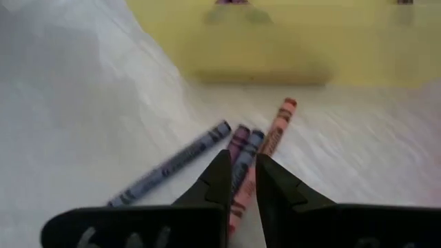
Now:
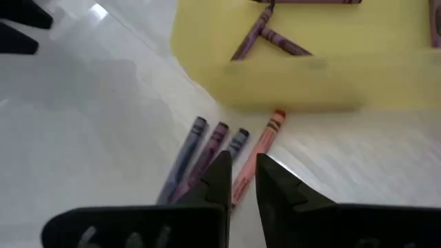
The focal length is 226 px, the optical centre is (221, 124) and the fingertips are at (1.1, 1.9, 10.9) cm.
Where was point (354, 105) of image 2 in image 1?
[321, 78]
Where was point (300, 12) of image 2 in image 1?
out of view
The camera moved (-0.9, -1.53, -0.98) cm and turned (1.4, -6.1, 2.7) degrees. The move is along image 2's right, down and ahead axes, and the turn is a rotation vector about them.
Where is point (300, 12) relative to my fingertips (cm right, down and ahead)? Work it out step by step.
Same point in image 1: out of view, so can't triangulate
Estimated depth ≈ 19.7 cm
Right of the camera ≈ 7.0 cm
Down from the camera ≈ -9.9 cm
From the fingertips = (right, down, depth) - fingertips = (7.0, -9.9, 19.7) - (1.1, 1.9, 10.9) = (5.9, -11.8, 8.8) cm
Between the fingers? no
